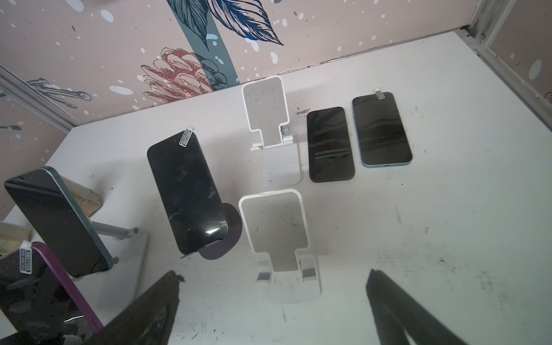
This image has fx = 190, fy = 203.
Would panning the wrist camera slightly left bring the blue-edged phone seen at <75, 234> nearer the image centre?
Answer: yes
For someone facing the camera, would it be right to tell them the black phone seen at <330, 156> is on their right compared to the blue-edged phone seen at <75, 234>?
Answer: no
